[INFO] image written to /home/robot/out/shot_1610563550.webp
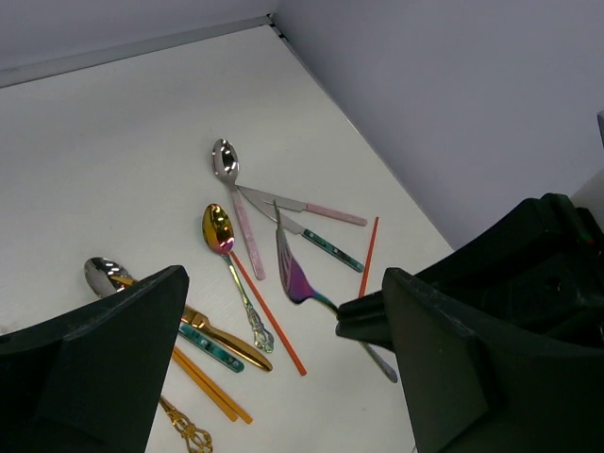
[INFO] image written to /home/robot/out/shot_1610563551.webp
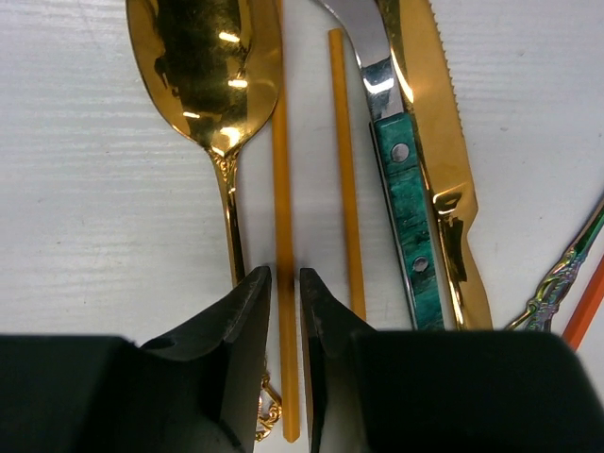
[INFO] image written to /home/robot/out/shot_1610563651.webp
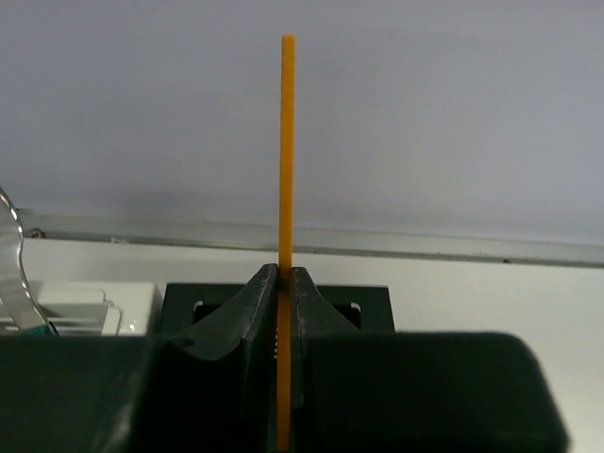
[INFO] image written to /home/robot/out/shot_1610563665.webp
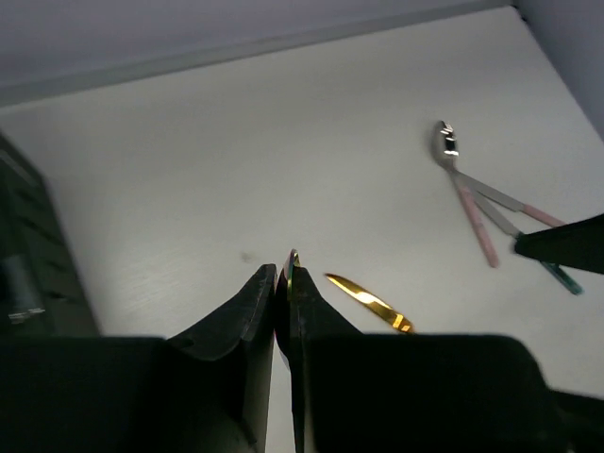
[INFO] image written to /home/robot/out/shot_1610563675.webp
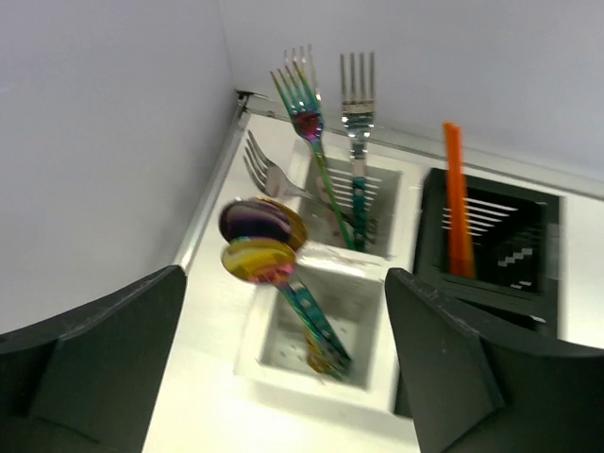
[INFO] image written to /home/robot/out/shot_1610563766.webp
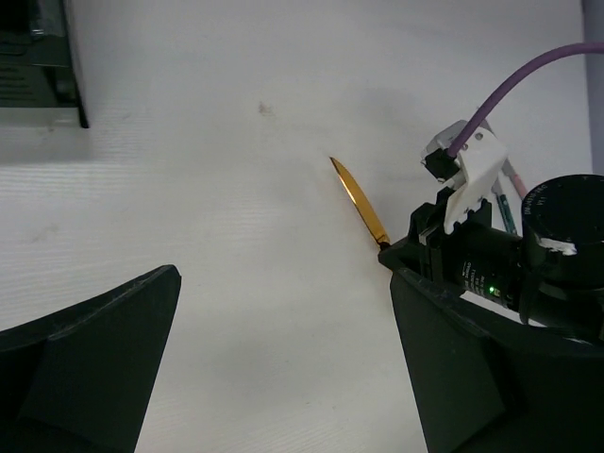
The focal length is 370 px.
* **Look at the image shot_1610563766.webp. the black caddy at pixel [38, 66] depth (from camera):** 195 mm
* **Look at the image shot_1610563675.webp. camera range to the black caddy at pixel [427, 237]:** 273 mm
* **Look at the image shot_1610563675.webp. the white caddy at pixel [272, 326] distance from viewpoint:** 262 mm
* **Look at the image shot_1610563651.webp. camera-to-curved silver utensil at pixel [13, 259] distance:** 153 mm
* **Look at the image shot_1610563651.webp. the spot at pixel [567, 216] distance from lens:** 341 mm
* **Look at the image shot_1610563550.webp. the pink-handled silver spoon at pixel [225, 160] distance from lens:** 522 mm
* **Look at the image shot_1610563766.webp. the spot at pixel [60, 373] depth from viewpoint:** 77 mm
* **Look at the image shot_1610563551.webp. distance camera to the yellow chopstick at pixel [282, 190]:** 136 mm
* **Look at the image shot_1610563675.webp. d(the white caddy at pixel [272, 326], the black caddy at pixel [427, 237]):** 130 mm
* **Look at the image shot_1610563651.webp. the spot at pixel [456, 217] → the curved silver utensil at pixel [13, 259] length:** 331 mm
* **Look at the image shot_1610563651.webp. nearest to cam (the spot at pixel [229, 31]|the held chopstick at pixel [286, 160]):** the held chopstick at pixel [286, 160]
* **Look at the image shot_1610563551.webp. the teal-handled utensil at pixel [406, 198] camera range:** 133 mm
